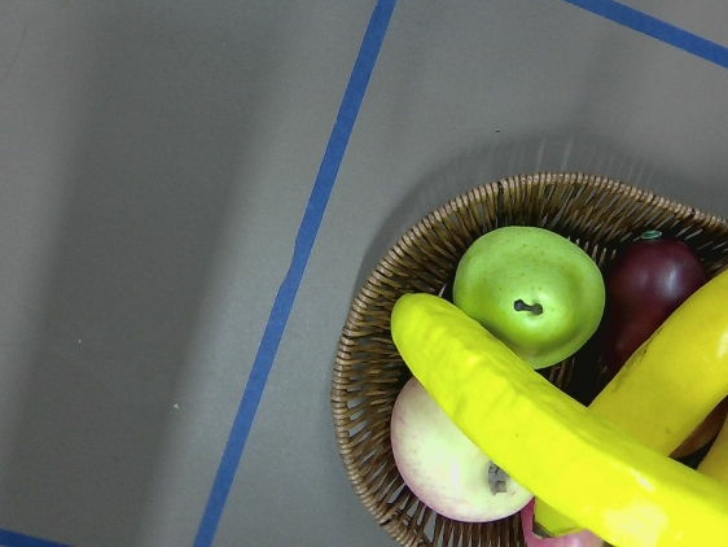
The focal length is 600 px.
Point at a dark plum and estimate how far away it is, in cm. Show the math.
Position in the image: (654, 281)
Edge pixels: (607, 322), (686, 243)
Size in pixels = sqrt((686 - 607)^2 + (322 - 243)^2) = 112 px
Real size ≈ 5.6 cm
Depth = focal length * real size / size in pixels = 600 * 5.6 / 112 = 30.0 cm
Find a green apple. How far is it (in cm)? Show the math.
Position in the image: (530, 294)
Edge pixels: (474, 241), (591, 335)
Size in pixels = sqrt((591 - 474)^2 + (335 - 241)^2) = 150 px
Real size ≈ 7.2 cm
Depth = focal length * real size / size in pixels = 600 * 7.2 / 150 = 28.8 cm
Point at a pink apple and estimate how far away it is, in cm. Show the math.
Position in the image: (447, 456)
Edge pixels: (393, 415), (496, 519)
Size in pixels = sqrt((496 - 393)^2 + (519 - 415)^2) = 146 px
Real size ≈ 6.9 cm
Depth = focal length * real size / size in pixels = 600 * 6.9 / 146 = 28.4 cm
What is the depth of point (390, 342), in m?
0.327
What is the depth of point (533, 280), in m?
0.277
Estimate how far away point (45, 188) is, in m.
0.317
